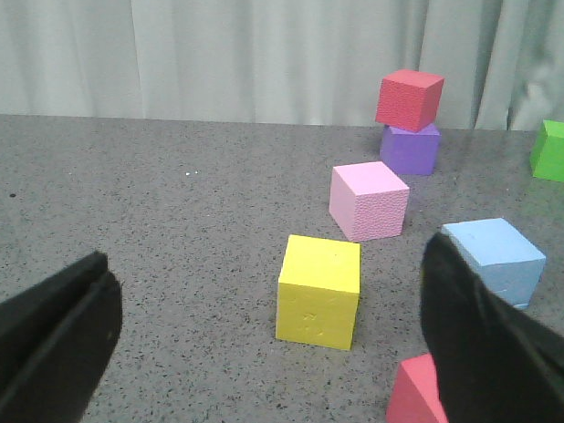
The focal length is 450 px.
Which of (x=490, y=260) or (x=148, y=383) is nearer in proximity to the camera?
(x=148, y=383)

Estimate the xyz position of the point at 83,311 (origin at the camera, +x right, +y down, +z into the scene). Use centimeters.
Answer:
(-3.6, 1.8, 8.2)

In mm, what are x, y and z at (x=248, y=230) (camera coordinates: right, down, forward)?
(-36, 20, 487)

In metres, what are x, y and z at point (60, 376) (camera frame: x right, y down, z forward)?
(-0.037, 0.028, 0.077)

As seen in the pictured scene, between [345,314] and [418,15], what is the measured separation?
1.662 feet

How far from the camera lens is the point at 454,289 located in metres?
0.09

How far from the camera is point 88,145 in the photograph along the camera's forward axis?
64.8 cm

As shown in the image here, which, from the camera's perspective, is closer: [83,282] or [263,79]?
[83,282]

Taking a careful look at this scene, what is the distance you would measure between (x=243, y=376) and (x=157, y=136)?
44.9cm

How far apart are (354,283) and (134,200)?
0.31 metres

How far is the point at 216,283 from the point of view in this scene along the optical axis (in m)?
0.42

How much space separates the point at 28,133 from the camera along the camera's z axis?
2.214ft

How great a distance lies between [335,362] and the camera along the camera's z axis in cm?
35.0

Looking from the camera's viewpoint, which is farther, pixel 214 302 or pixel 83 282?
pixel 214 302

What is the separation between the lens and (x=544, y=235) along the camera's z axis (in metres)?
0.50

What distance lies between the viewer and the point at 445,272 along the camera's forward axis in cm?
9.3

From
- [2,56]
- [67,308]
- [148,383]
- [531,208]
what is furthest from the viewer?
[2,56]

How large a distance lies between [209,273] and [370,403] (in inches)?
7.23

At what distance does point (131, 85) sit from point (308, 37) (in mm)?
289

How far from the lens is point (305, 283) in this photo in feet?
1.09

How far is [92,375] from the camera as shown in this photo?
8.8 cm

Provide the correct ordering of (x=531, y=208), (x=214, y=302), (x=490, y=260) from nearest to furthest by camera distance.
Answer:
(x=490, y=260) < (x=214, y=302) < (x=531, y=208)

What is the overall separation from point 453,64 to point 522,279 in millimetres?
416
